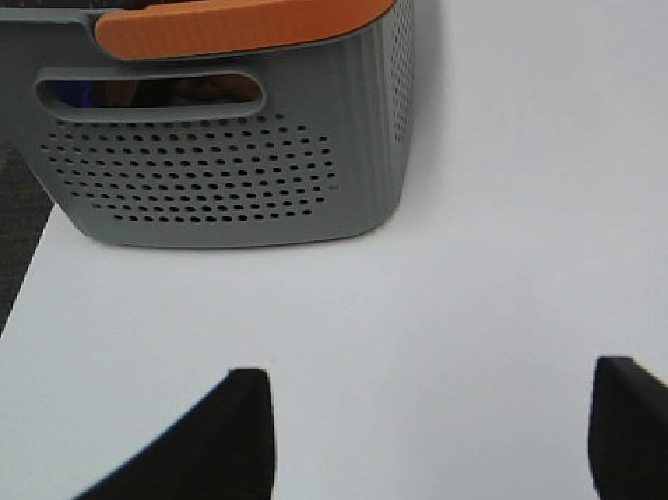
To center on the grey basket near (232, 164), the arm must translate left.
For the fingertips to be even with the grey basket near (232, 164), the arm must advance 295 mm.
